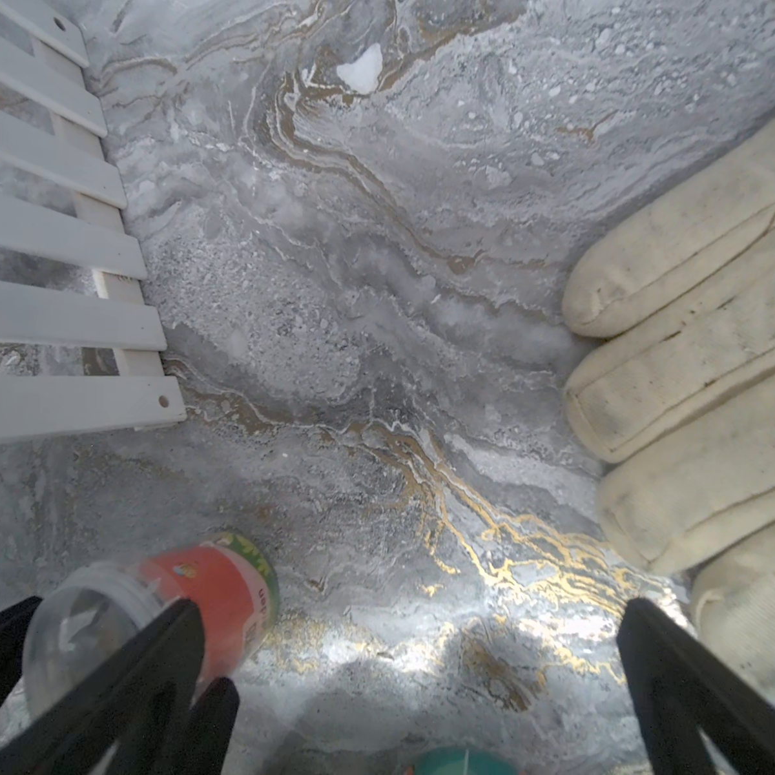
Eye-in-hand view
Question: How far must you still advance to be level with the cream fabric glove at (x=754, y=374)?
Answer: 6.3 cm along the approach axis.

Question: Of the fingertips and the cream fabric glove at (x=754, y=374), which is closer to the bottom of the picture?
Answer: The fingertips are closer to the bottom edge than the cream fabric glove at (x=754, y=374).

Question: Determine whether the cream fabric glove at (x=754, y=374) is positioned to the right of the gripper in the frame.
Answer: yes

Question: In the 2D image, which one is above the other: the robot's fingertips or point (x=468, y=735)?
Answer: The robot's fingertips appear above point (x=468, y=735) in the 2D image.

